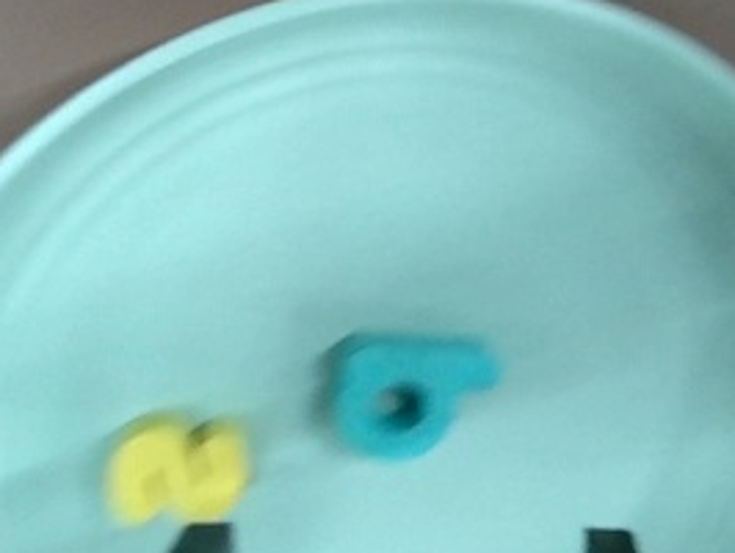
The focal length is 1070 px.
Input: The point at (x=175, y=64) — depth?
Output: 17.3 cm.
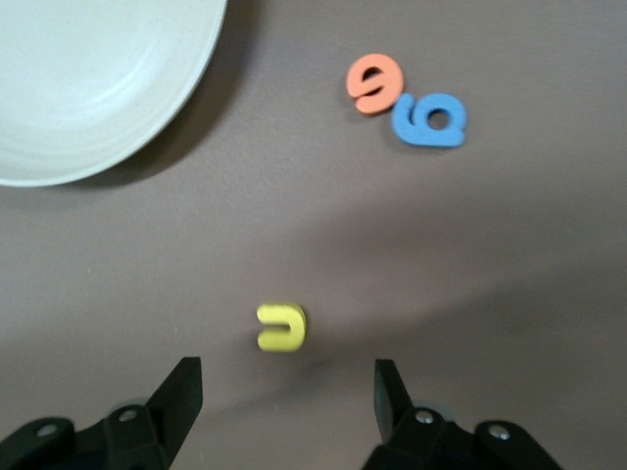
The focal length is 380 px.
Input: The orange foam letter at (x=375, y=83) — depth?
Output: 17.6 cm.
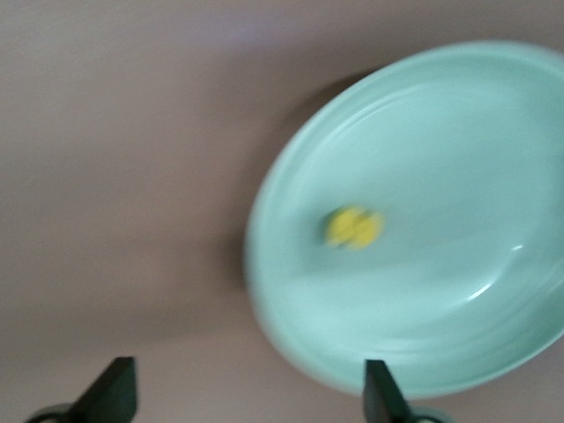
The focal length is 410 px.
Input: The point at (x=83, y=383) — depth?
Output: 26.1 cm.
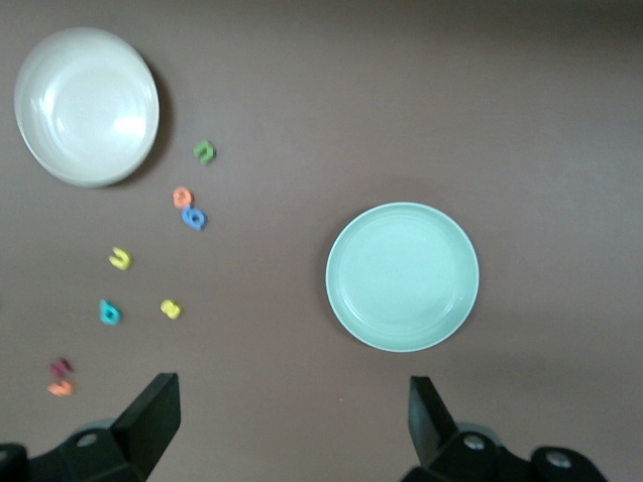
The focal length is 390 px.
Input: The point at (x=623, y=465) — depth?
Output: 53.3 cm.
